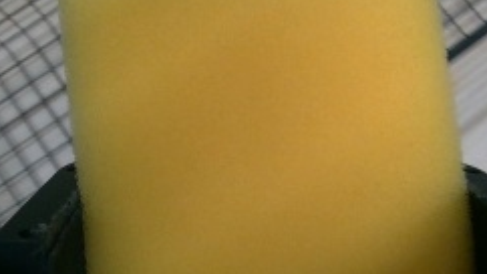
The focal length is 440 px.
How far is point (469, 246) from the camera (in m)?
0.079
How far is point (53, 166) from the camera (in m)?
0.227
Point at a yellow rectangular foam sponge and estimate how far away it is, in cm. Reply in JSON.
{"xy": [266, 138], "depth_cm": 7.4}
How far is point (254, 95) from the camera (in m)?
0.074
